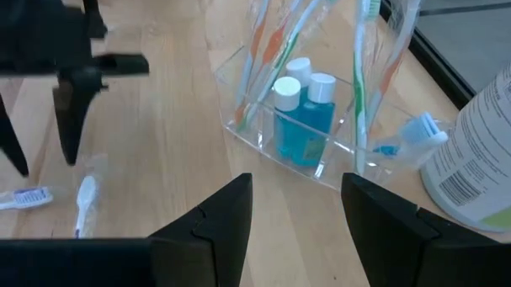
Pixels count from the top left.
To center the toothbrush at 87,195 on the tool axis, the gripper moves 18.0 centimeters to the left and 8.2 centimeters down.
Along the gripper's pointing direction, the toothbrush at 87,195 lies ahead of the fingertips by 11.7 centimeters.
